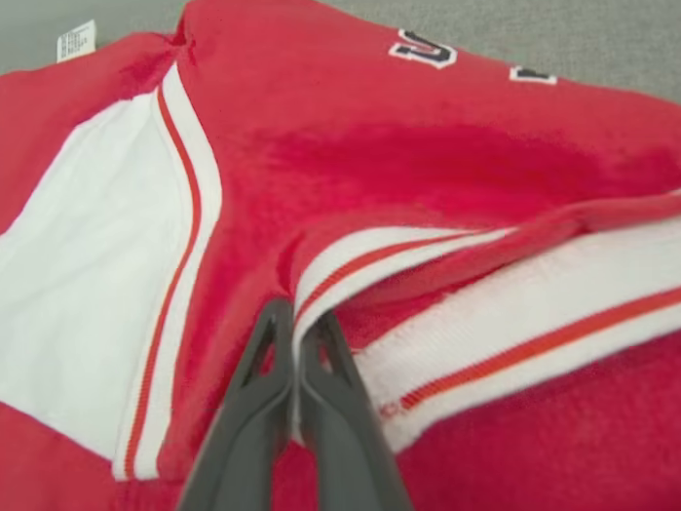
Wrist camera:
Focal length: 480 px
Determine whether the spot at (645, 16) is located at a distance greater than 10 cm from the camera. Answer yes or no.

yes

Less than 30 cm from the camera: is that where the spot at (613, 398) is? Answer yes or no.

yes

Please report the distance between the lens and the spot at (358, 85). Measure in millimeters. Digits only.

158

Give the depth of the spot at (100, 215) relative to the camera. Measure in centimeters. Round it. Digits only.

18

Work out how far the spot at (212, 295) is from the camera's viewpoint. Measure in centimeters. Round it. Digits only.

14

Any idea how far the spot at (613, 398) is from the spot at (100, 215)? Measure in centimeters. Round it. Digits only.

17

